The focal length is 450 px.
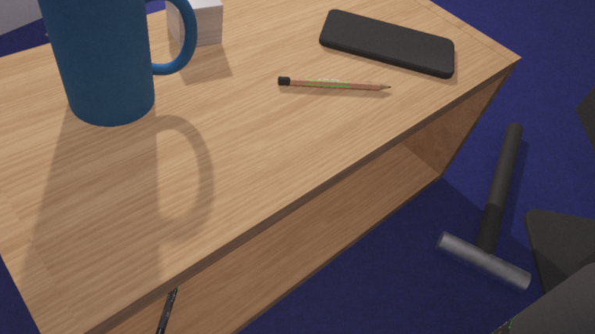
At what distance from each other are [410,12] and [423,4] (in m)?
0.029

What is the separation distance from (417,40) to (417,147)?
0.693 ft

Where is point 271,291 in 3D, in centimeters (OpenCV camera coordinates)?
(-2.9, 13.7, 49.5)

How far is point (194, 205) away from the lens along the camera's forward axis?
12.39 inches

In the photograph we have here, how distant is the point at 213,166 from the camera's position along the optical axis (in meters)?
0.339

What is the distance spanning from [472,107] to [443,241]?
0.170 m

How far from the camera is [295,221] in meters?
0.558

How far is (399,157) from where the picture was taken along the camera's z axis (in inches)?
25.91

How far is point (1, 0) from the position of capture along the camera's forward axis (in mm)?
687

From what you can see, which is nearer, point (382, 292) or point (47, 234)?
point (47, 234)

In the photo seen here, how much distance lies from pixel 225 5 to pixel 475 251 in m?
0.417

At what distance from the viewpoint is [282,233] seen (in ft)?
1.786

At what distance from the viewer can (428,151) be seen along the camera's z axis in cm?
64.7

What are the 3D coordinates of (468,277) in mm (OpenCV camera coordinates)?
(213, 139, 569)

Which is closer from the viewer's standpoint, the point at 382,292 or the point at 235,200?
the point at 235,200

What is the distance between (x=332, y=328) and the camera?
49.8cm
